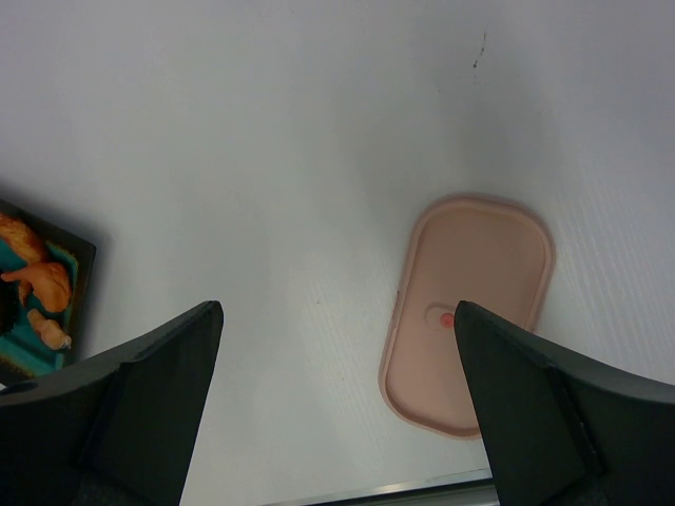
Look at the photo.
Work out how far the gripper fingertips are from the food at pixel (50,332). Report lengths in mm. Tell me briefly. Distance from the claw tips to the food at pixel (50,332) is estimated at 401 mm.
